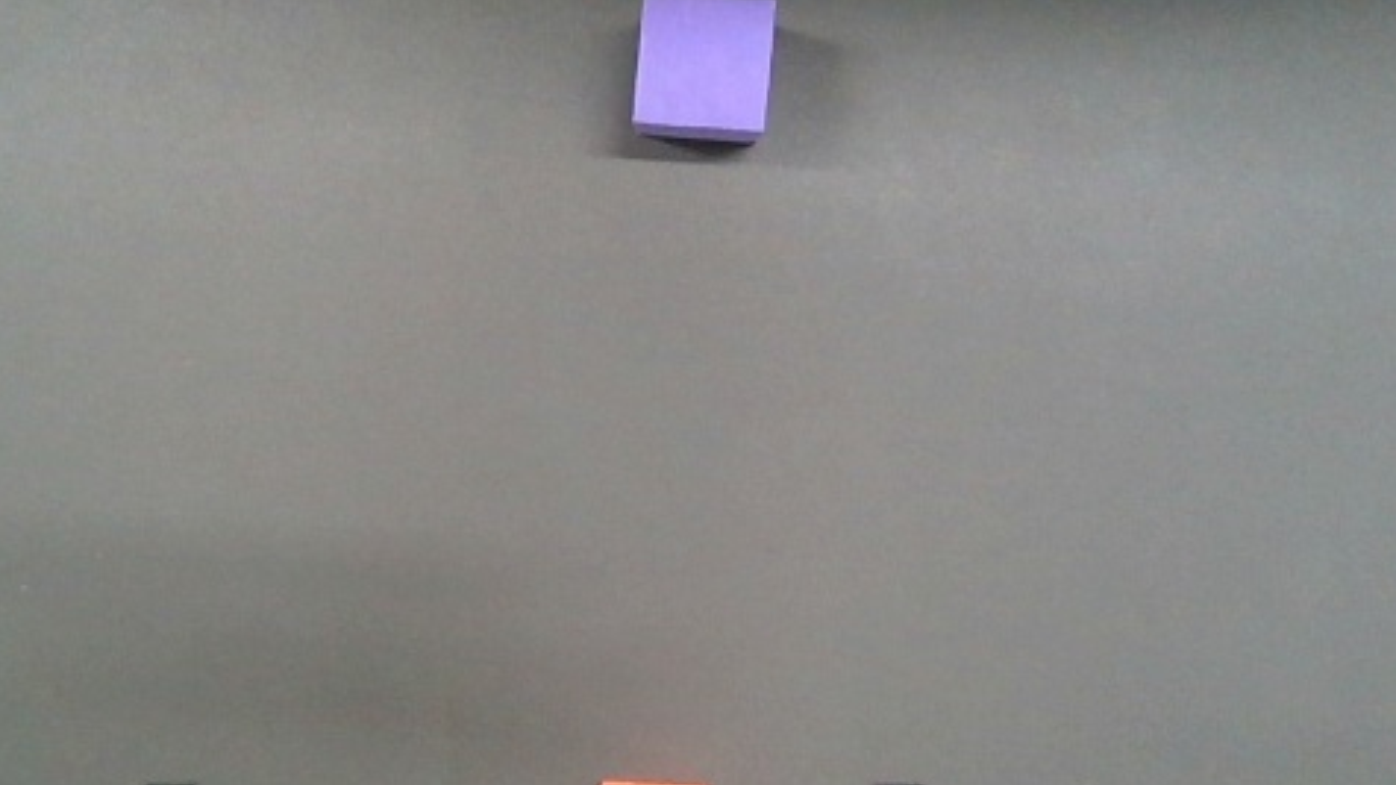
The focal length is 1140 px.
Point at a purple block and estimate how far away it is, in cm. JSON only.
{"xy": [703, 74], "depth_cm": 52.3}
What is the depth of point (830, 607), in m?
0.614
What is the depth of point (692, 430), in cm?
60.6
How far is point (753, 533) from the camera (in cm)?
61.1
